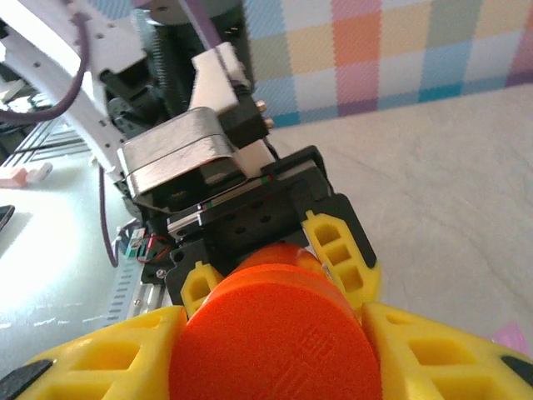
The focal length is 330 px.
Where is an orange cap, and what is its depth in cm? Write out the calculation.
Location: (276, 333)
Opposite edges: (183, 332), (363, 332)
Size in the image = 363 - 183 = 180 px
Physical size ≈ 4.2 cm
Distance from the camera = focal length * physical size / size in the image = 330 * 4.2 / 180 = 7.7 cm
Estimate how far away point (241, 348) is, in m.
0.076
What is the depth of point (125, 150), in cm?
12.6
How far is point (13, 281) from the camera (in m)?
0.540
